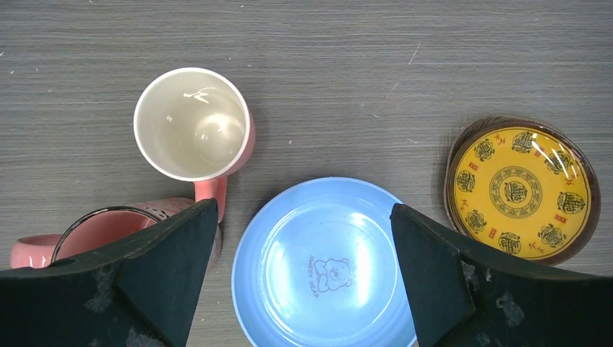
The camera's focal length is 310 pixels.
How far must the arm move sideways so the gripper is aligned with the yellow patterned plate seen at [522, 191]? Give it in meters. Reply in plain English.
From here, 0.229 metres right.
Robot, how far forward along the tool axis is the yellow patterned plate seen at [522, 191] from your fingertips? Give it in meters. Reply in plain English.
About 0.113 metres, forward only.
The gripper must shift which way to line up with the plain pink mug seen at [107, 224], left or right? Reply in plain English.
Left, I think.
On which side, left or right, of the fingers is the light-blue plate seen at [320, 294]? Reply in plain English.
It's right for the light-blue plate seen at [320, 294].
From this vantage point, how far off is the light-blue plate seen at [320, 294]? Give it in meters. Reply in plain English.
I'd estimate 0.322 metres.
